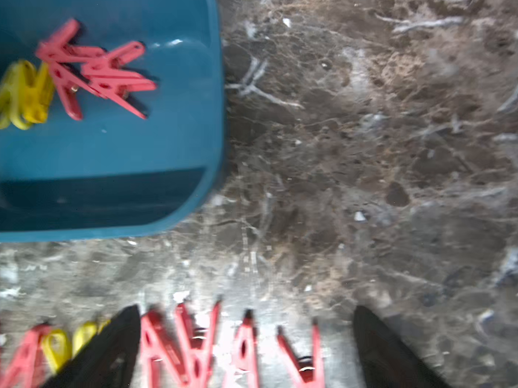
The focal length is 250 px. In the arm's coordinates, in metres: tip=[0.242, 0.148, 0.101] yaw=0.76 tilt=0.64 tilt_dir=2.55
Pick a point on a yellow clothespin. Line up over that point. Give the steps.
Yellow clothespin: pixel (55, 343)
Spot straight below the gripper: (265, 267)
Offset right in the image: about -0.166 m
Offset up in the image: about -0.059 m
Image right, in the arm's axes = (cos(yaw), sin(yaw)) = (cos(0.76), sin(0.76)) = (0.725, 0.689)
Image up, in the arm's axes = (-sin(yaw), cos(yaw)) = (-0.689, 0.725)
Move = offset right * image right + offset up * image up = -0.166 * (0.725, 0.689) + (-0.059) * (-0.689, 0.725) = (-0.080, -0.157) m
Goal = tip + move = (0.242, 0.148) + (-0.080, -0.157) = (0.162, -0.009) m
Distance to move = sqrt((-0.080)^2 + (-0.157)^2) = 0.176 m
Lined up before the move (within 0.02 m)? 0.176 >= 0.02, so no
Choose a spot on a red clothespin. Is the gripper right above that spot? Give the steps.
Red clothespin: pixel (26, 368)
Spot straight below the gripper: (265, 267)
Offset right in the image: about -0.188 m
Offset up in the image: about -0.077 m
Image right, in the arm's axes = (cos(yaw), sin(yaw)) = (cos(0.76), sin(0.76)) = (0.725, 0.689)
Image up, in the arm's axes = (-sin(yaw), cos(yaw)) = (-0.689, 0.725)
Move = offset right * image right + offset up * image up = -0.188 * (0.725, 0.689) + (-0.077) * (-0.689, 0.725) = (-0.083, -0.185) m
Goal = tip + move = (0.242, 0.148) + (-0.083, -0.185) = (0.159, -0.037) m
Distance to move = sqrt((-0.083)^2 + (-0.185)^2) = 0.203 m
Lined up (within 0.02 m)? 0.203 >= 0.02, so no
